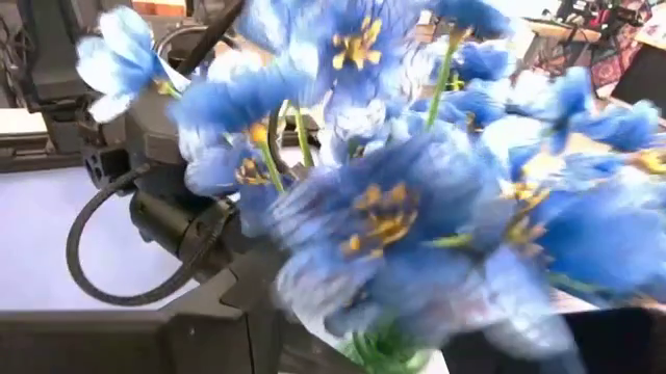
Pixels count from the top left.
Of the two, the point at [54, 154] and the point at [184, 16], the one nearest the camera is the point at [54, 154].
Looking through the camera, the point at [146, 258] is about 15 inches away.
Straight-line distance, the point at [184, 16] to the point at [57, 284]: 50 inches.
